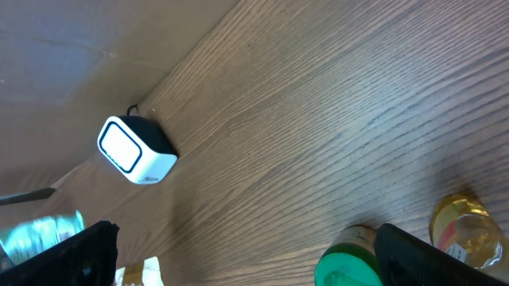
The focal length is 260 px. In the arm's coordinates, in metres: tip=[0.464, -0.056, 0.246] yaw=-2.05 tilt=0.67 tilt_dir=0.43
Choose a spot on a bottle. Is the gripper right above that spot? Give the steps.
Bottle: pixel (467, 237)
Going straight down, the gripper lands at: (363, 164)
Error right in the image ≈ 0.087 m
Error up in the image ≈ -0.042 m
Image right, in the arm's axes = (cos(yaw), sin(yaw)) = (cos(-2.05), sin(-2.05)) = (-0.461, -0.887)
Image up, in the arm's axes = (-sin(yaw), cos(yaw)) = (0.887, -0.461)
Move = error right * image right + error up * image up = 0.087 * (-0.461, -0.887) + (-0.042) * (0.887, -0.461) = (-0.077, -0.058) m
New position = tip + move = (0.464, -0.056) + (-0.077, -0.058) = (0.387, -0.114) m
Length of the move = sqrt((-0.077)^2 + (-0.058)^2) = 0.096 m
Lined up (within 0.02 m)? 0.096 >= 0.02, so no
